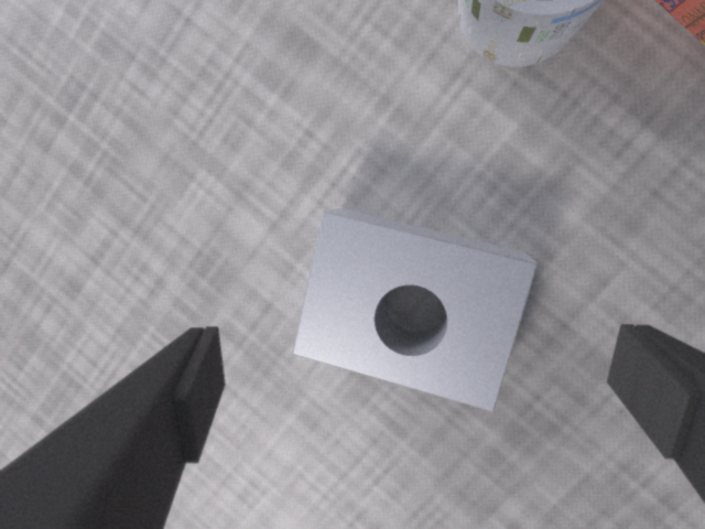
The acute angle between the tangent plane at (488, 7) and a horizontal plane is 90°.
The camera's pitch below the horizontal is 77°.
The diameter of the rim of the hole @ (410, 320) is 2 cm.
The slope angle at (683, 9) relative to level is 90°.
